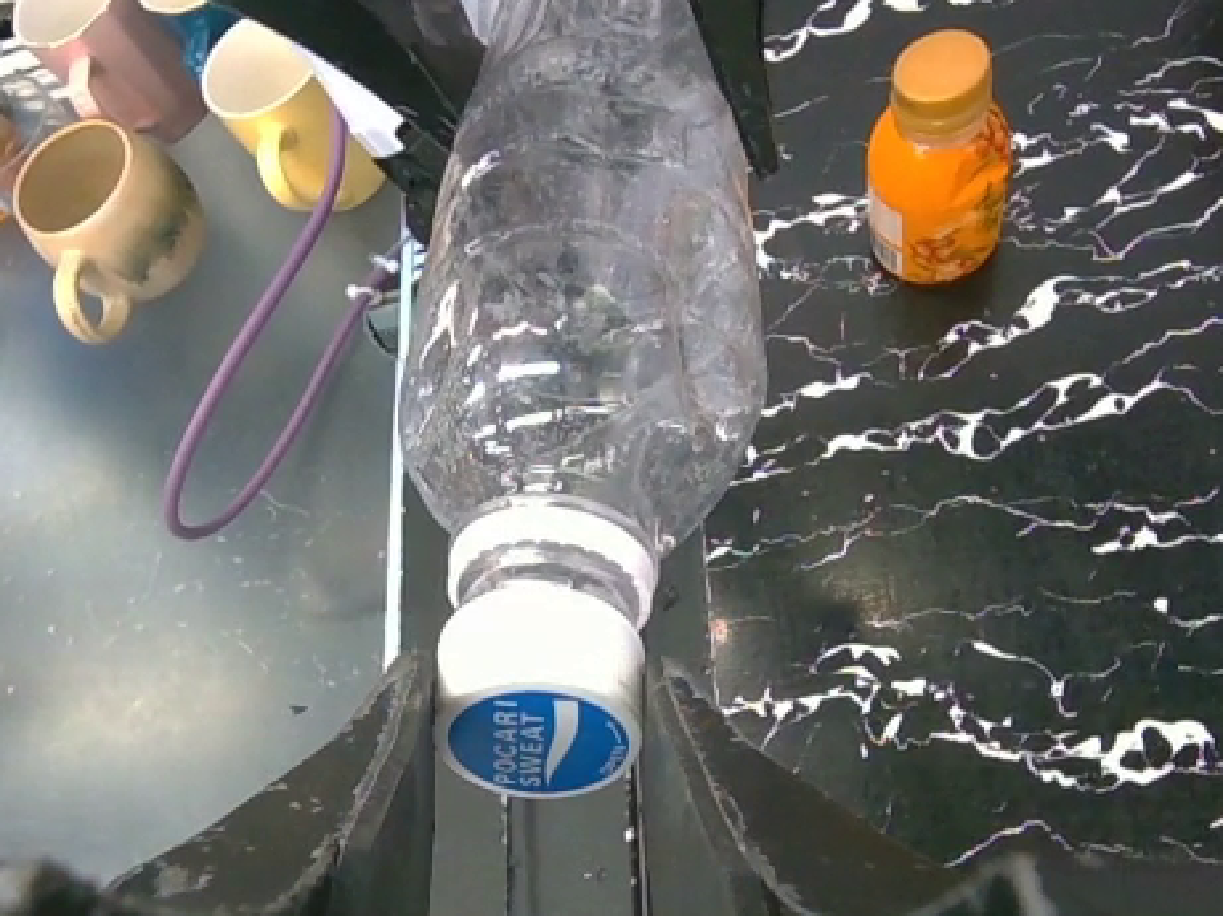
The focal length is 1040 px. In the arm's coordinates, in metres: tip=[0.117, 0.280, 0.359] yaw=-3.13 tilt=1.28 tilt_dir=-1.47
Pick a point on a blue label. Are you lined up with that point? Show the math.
Blue label: at (531, 744)
Going straight down, the gripper lands at: (544, 672)
Gap right in the picture ≈ 0.001 m
Gap up in the picture ≈ -0.012 m
Picture right, in the arm's axes = (cos(yaw), sin(yaw)) = (cos(-3.13), sin(-3.13)) = (-1.000, -0.012)
Picture up, in the arm's axes = (-sin(yaw), cos(yaw)) = (0.012, -1.000)
Move = gap right × picture right + gap up × picture up = 0.001 × (-1.000, -0.012) + (-0.012) × (0.012, -1.000) = (-0.001, 0.012) m
Target = tip + move = (0.117, 0.280) + (-0.001, 0.012) = (0.116, 0.292) m
Length of the move = √((-0.001)² + 0.012²) = 0.012 m
Lined up (within 0.02 m)? 0.012 < 0.02, so yes
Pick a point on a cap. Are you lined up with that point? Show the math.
Cap: at (542, 665)
Going straight down, the gripper lands at: (544, 672)
Gap right in the picture ≈ 0.005 m
Gap up in the picture ≈ -0.004 m
Picture right, in the arm's axes = (cos(yaw), sin(yaw)) = (cos(-3.13), sin(-3.13)) = (-1.000, -0.012)
Picture up, in the arm's axes = (-sin(yaw), cos(yaw)) = (0.012, -1.000)
Move = gap right × picture right + gap up × picture up = 0.005 × (-1.000, -0.012) + (-0.004) × (0.012, -1.000) = (-0.005, 0.004) m
Target = tip + move = (0.117, 0.280) + (-0.005, 0.004) = (0.112, 0.284) m
Length of the move = √((-0.005)² + 0.004²) = 0.006 m
Lined up (within 0.02 m)? 0.006 < 0.02, so yes
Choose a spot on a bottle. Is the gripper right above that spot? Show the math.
Bottle: at (584, 373)
Going straight down, the gripper lands at: (544, 672)
Gap right in the picture ≈ 0.009 m
Gap up in the picture ≈ 0.046 m
Picture right, in the arm's axes = (cos(yaw), sin(yaw)) = (cos(-3.13), sin(-3.13)) = (-1.000, -0.012)
Picture up, in the arm's axes = (-sin(yaw), cos(yaw)) = (0.012, -1.000)
Move = gap right × picture right + gap up × picture up = 0.009 × (-1.000, -0.012) + 0.046 × (0.012, -1.000) = (-0.008, -0.046) m
Target = tip + move = (0.117, 0.280) + (-0.008, -0.046) = (0.109, 0.234) m
Length of the move = √((-0.008)² + (-0.046)²) = 0.047 m
Lined up (within 0.02 m)? 0.047 ≥ 0.02, so no
